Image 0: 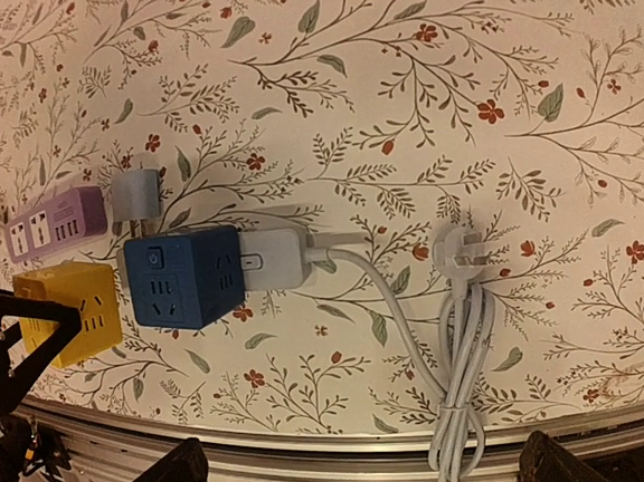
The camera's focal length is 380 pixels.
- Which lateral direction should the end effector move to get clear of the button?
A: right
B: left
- A: right
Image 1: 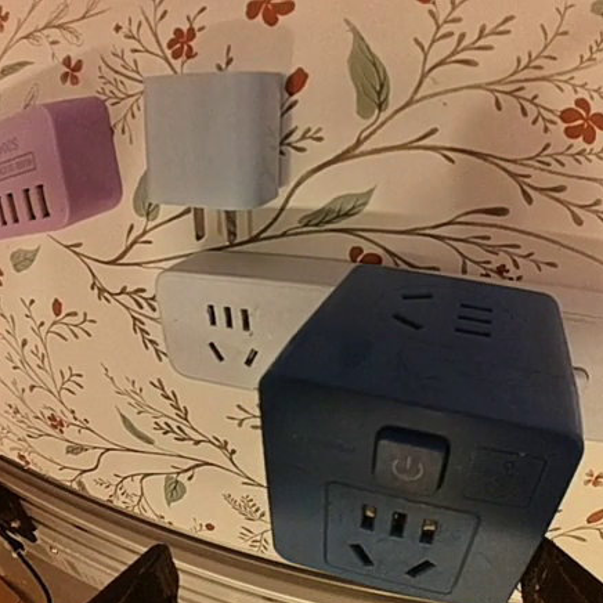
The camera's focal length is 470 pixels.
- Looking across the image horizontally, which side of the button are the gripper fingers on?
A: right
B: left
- B: left
